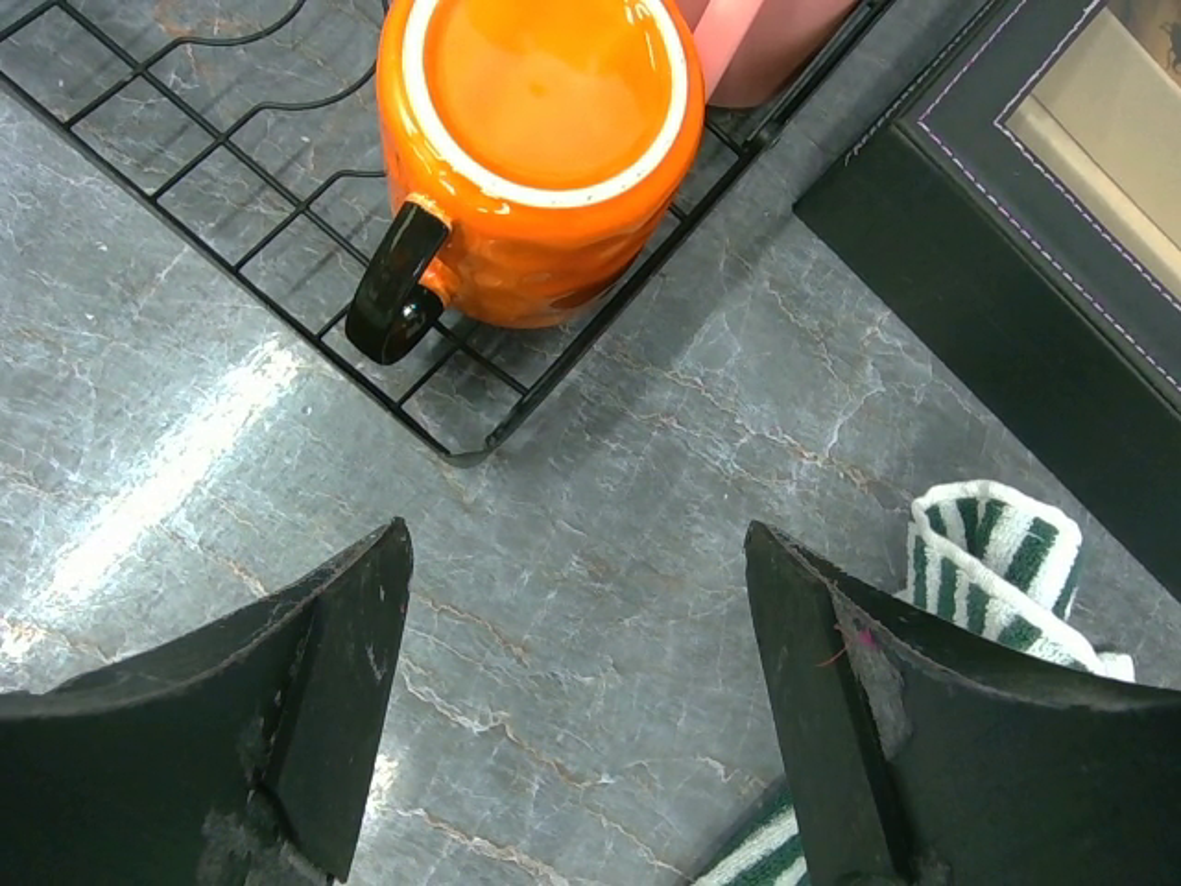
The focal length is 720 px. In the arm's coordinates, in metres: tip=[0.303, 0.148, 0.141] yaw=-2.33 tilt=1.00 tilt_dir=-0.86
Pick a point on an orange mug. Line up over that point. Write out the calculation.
Orange mug: at (543, 120)
Going straight down, the gripper lands at: (527, 541)
Error right in the picture ≈ -0.006 m, ignoring height (the point only appears right of the landing spot because of the viewpoint)
Error up in the picture ≈ 0.103 m
Picture right, in the arm's axes = (cos(yaw), sin(yaw)) = (cos(-2.33), sin(-2.33)) = (-0.688, -0.725)
Picture up, in the arm's axes = (-sin(yaw), cos(yaw)) = (0.725, -0.688)
Move = error right × picture right + error up × picture up = -0.006 × (-0.688, -0.725) + 0.103 × (0.725, -0.688) = (0.079, -0.067) m
Goal = tip + move = (0.303, 0.148) + (0.079, -0.067) = (0.382, 0.081) m
Length of the move = √(0.079² + (-0.067)²) = 0.104 m
Already lined up (within 0.02 m)? 0.104 ≥ 0.02, so no
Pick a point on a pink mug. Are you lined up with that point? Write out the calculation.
Pink mug: at (751, 41)
Going straight down, the gripper lands at: (527, 541)
Error right in the picture ≈ 0.063 m
Error up in the picture ≈ 0.155 m
Picture right, in the arm's axes = (cos(yaw), sin(yaw)) = (cos(-2.33), sin(-2.33)) = (-0.688, -0.725)
Picture up, in the arm's axes = (-sin(yaw), cos(yaw)) = (0.725, -0.688)
Move = error right × picture right + error up × picture up = 0.063 × (-0.688, -0.725) + 0.155 × (0.725, -0.688) = (0.069, -0.152) m
Goal = tip + move = (0.303, 0.148) + (0.069, -0.152) = (0.372, -0.004) m
Length of the move = √(0.069² + (-0.152)²) = 0.167 m
Lined up (within 0.02 m)? 0.167 ≥ 0.02, so no
